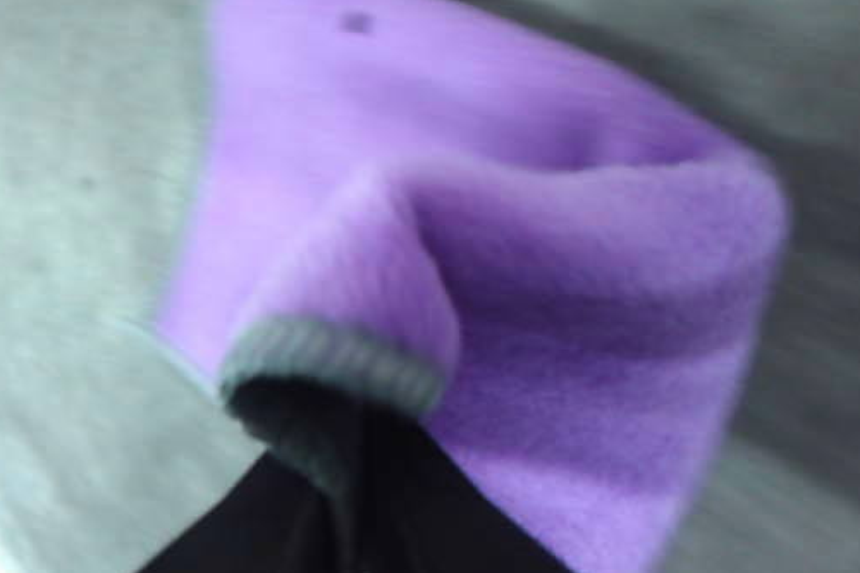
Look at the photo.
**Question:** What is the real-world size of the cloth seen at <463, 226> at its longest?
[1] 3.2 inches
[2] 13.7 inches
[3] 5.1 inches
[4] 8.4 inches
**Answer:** [3] 5.1 inches

